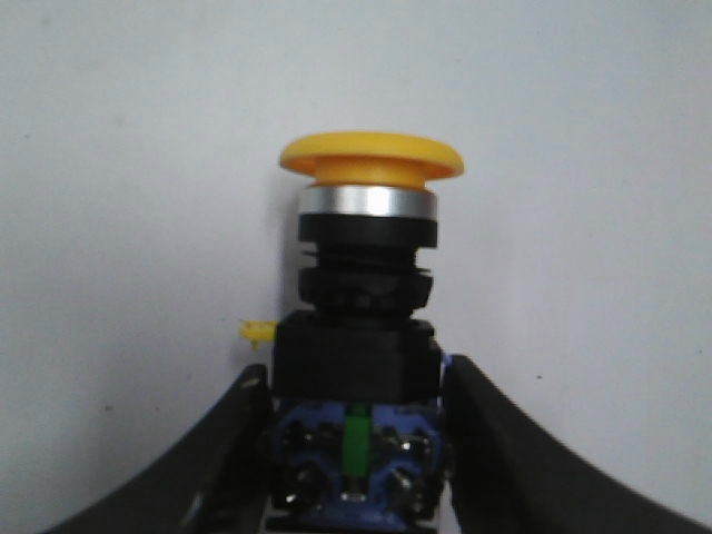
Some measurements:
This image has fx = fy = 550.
From the look of it, the surface at (86,382) is 13.2 cm from the camera.
The surface at (665,299) is at a depth of 17.8 cm.
The z-distance from the camera to the surface at (553,90) is 16.4 cm.
The distance between the camera and the surface at (375,310) comes out to 10.1 cm.
